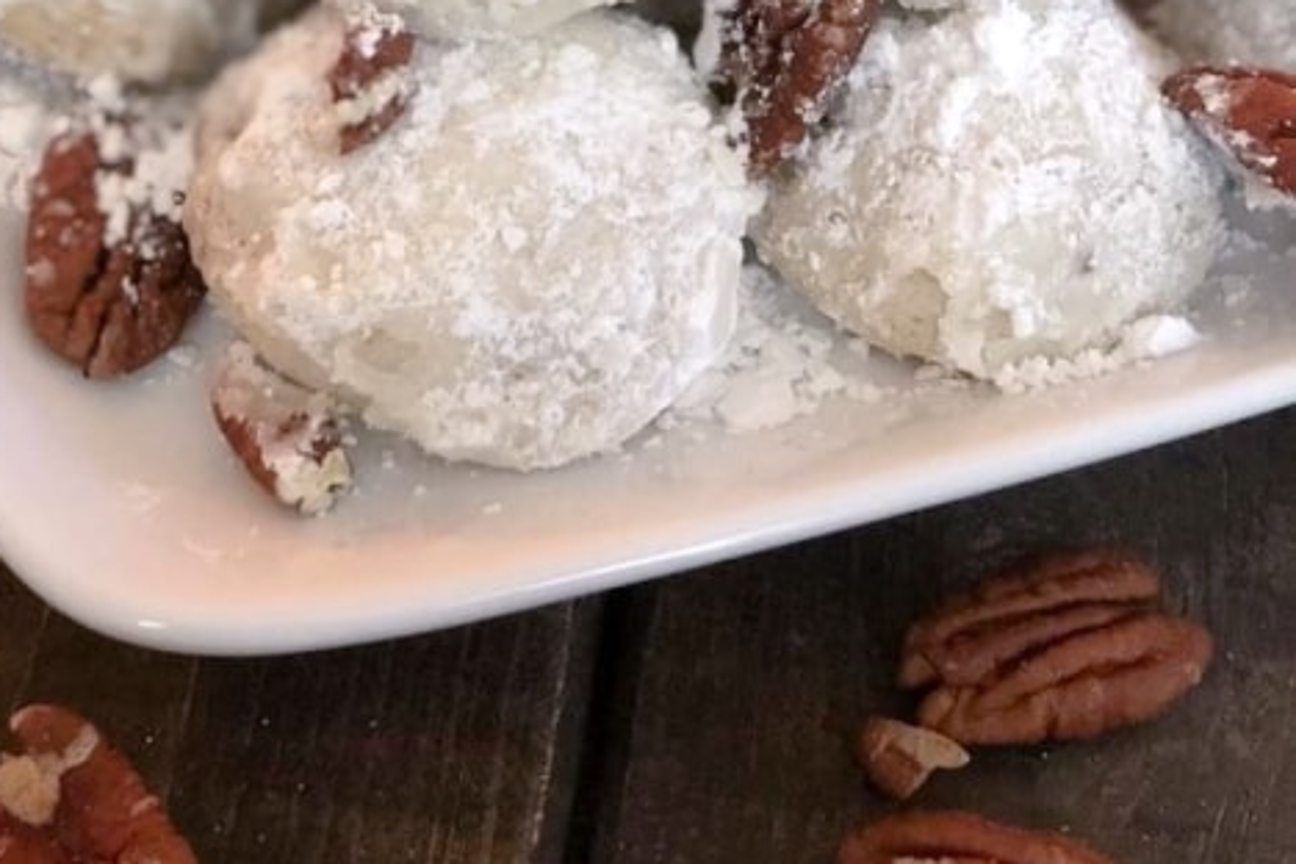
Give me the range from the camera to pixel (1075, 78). About 23.7 cm.
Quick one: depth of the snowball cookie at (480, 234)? About 23.2 cm.
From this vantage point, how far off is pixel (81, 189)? About 24.8 cm.
